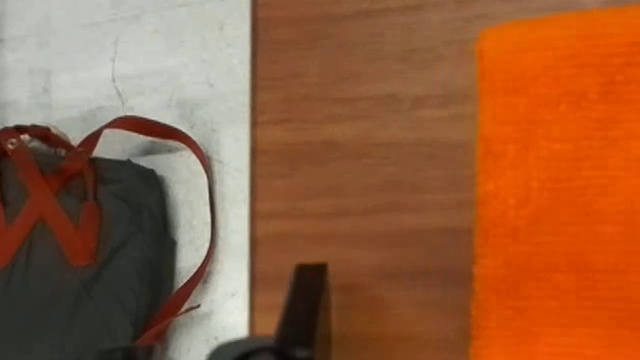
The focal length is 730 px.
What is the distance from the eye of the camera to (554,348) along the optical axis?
0.466 feet

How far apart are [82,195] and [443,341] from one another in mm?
903

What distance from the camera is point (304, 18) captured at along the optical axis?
0.619ft

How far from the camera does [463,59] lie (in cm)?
16.9

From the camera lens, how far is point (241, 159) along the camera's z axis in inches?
39.95

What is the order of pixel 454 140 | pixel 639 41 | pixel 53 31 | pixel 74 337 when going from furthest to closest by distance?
pixel 53 31
pixel 74 337
pixel 454 140
pixel 639 41

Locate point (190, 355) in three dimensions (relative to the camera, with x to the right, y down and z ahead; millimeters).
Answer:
(-175, 241, 1020)

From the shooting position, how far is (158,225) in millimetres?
1008

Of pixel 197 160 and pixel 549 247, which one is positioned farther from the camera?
pixel 197 160

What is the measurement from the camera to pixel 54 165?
1.024 metres

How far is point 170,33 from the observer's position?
108.3 cm

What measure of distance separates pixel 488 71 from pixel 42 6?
1146 mm

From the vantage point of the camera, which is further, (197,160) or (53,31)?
(53,31)

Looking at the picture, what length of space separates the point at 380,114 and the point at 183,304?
0.855m

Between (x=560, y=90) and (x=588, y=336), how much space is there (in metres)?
0.050

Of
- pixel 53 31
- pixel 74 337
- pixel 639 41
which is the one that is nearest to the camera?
pixel 639 41

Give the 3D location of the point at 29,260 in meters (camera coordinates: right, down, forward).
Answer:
(-0.371, 0.106, 0.992)

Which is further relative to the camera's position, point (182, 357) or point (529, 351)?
point (182, 357)

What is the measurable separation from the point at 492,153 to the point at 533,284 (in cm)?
2.8

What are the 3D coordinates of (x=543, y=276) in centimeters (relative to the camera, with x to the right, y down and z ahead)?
(4.5, 2.0, 14.3)

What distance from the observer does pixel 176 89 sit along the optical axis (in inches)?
42.03

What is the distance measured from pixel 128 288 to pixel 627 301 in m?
0.889

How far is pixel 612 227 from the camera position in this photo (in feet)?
0.452
